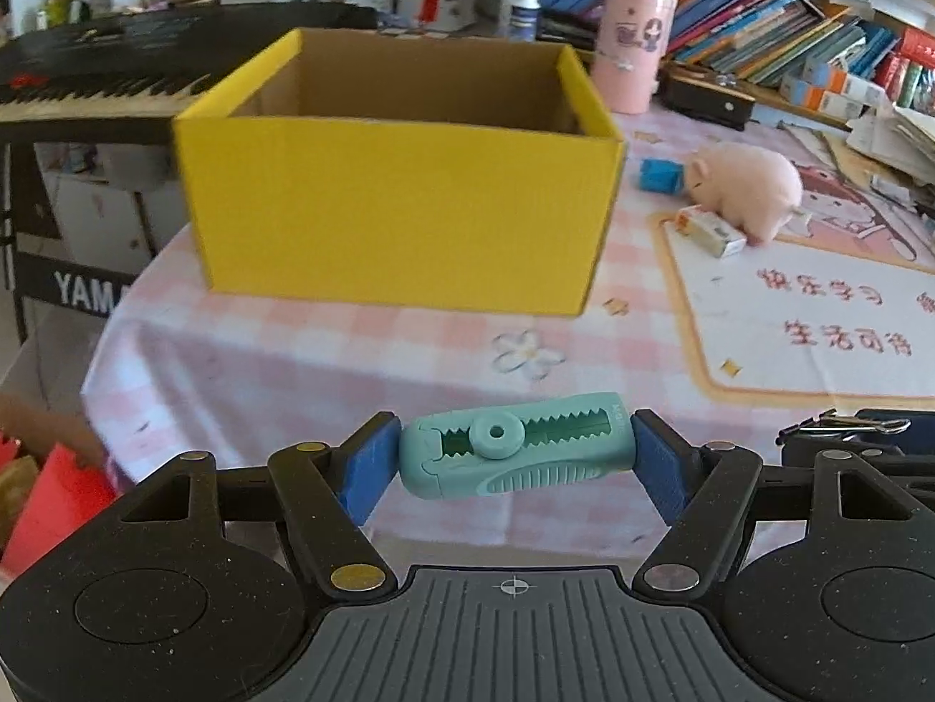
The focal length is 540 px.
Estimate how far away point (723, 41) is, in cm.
74.9
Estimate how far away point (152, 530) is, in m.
0.060
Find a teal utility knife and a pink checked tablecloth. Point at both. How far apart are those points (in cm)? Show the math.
Teal utility knife: pixel (515, 454), depth ≈ 12.7 cm
Pink checked tablecloth: pixel (343, 350), depth ≈ 28.1 cm
Gap in the image plane ≈ 9.5 cm
Depth gap = 28.1 - 12.7 = 15.4 cm
Distance = sqrt(gap in the image plane^2 + depth gap^2) = sqrt(9.5^2 + 15.4^2) = 18.1 cm
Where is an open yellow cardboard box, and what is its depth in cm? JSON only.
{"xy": [400, 206], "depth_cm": 26.8}
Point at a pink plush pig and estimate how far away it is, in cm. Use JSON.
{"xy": [748, 188], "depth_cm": 41.3}
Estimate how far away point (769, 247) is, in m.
0.434
